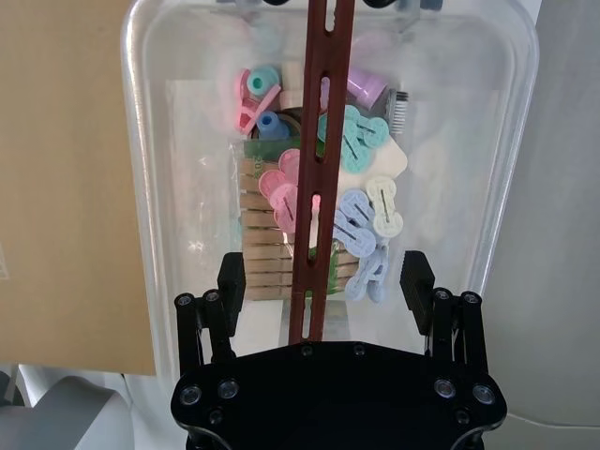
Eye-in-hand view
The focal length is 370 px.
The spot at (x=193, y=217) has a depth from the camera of 38 cm.
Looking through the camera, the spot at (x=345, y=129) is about 32 cm away.
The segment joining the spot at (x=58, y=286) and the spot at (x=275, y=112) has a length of 35 cm.
